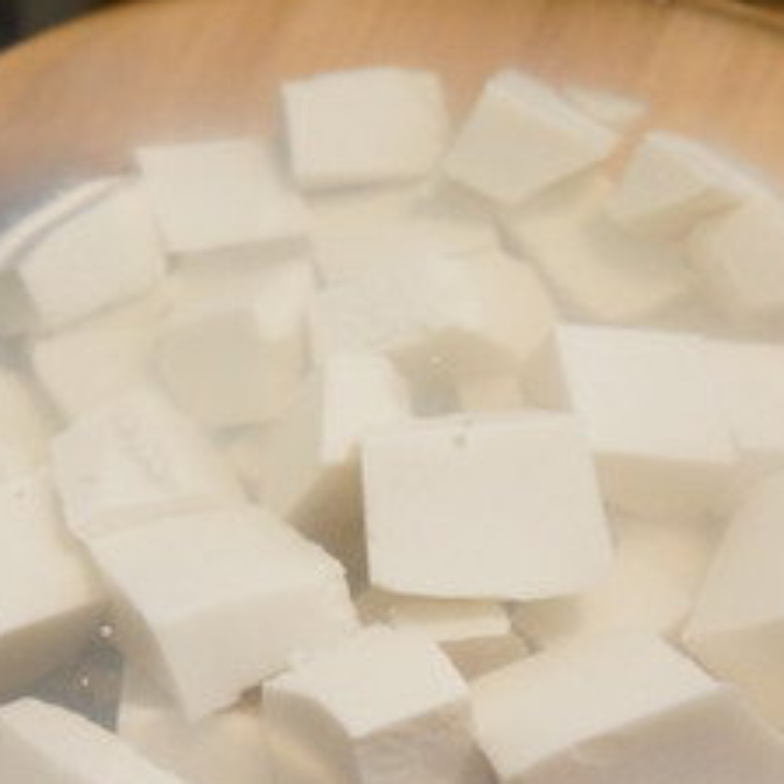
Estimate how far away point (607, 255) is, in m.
0.27
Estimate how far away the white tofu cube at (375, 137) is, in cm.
28.5
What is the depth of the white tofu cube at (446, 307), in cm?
25.6
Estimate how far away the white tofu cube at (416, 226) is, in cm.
27.9
